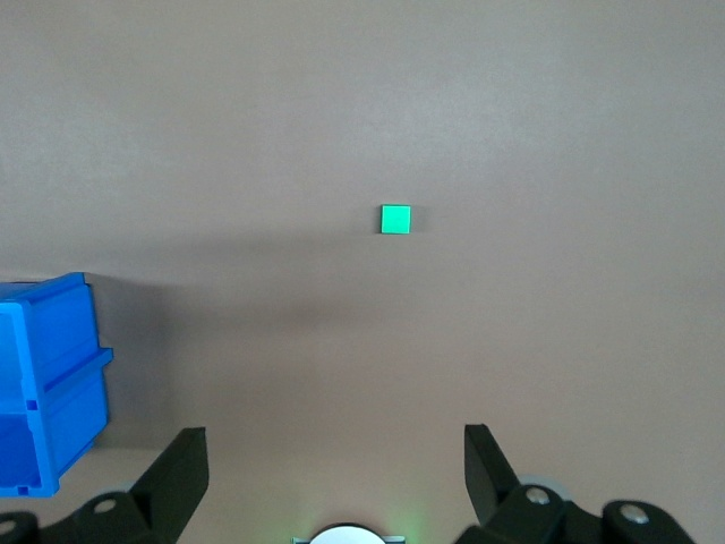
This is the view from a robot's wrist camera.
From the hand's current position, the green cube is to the right.
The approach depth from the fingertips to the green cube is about 16.3 inches.
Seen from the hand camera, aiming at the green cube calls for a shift up.
